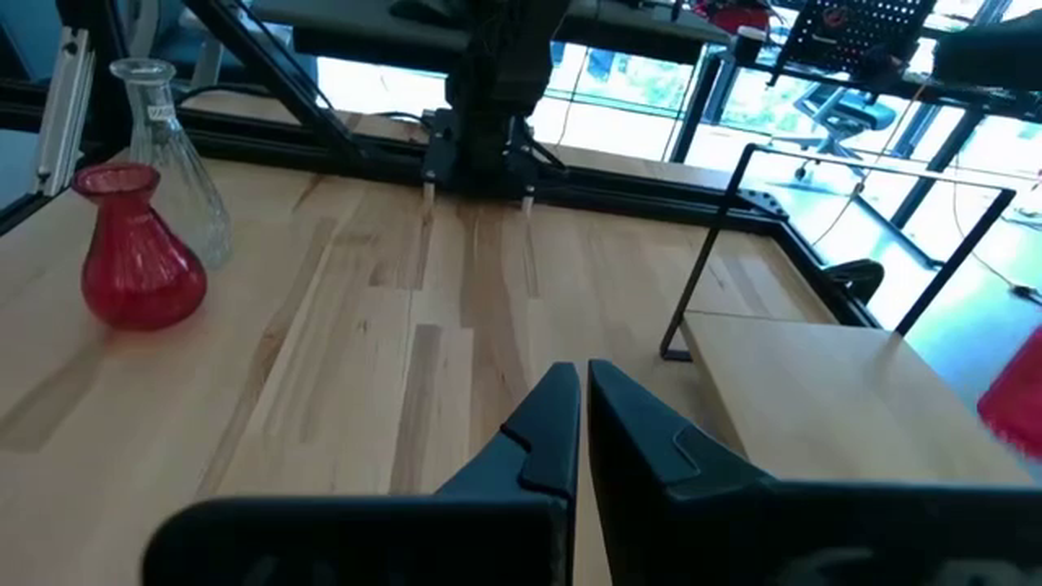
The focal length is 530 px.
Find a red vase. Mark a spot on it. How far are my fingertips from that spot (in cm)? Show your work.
Where the fingertips would meet: at (583, 383), depth: about 10.9 cm
Red vase: at (142, 279), depth: about 33.1 cm
Forward = object depth - fingertip depth = 33.1 - 10.9 = 22.2 cm
Right of the fingertips: about -25.7 cm
Down from the fingertips: about -2.8 cm
Total distance = sqrt(forward^2 + right^2 + down^2) = sqrt(22.2^2 + (-25.7)^2 + (-2.8)^2) = 34.1 cm
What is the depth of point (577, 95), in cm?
344.8
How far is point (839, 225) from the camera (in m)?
2.954
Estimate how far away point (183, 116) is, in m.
0.569
